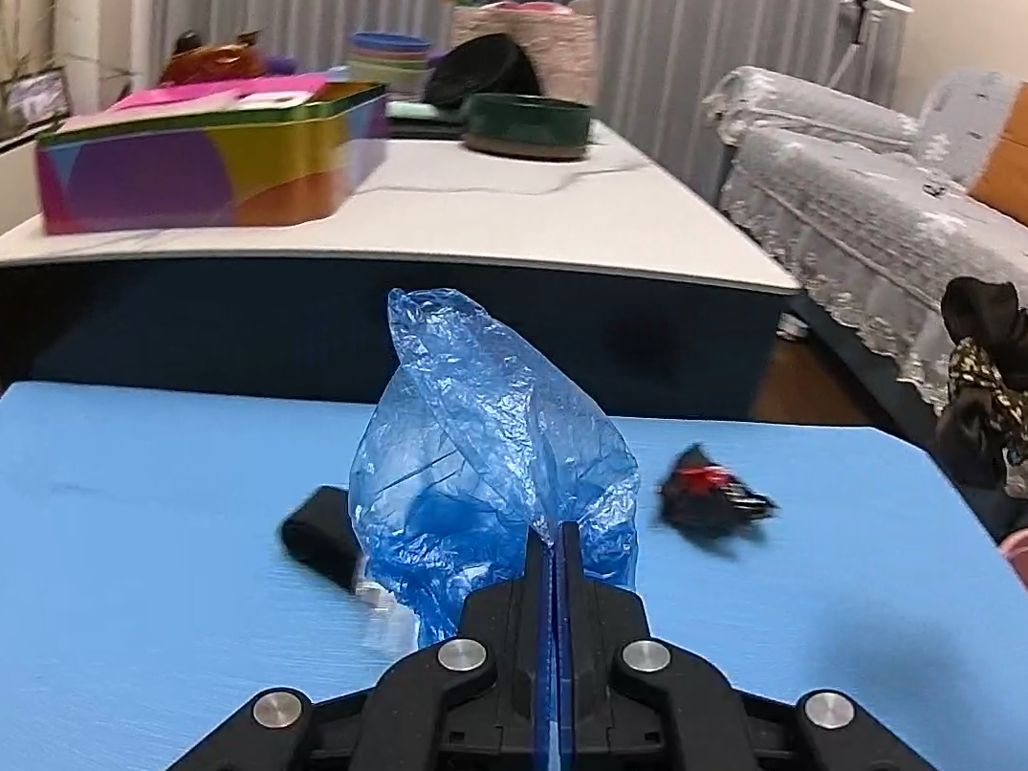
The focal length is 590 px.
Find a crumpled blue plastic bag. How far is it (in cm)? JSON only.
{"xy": [492, 437], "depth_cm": 12.3}
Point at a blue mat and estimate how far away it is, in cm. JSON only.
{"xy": [76, 628], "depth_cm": 18.0}
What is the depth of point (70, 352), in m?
0.306
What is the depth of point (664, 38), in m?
1.838
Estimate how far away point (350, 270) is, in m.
0.305
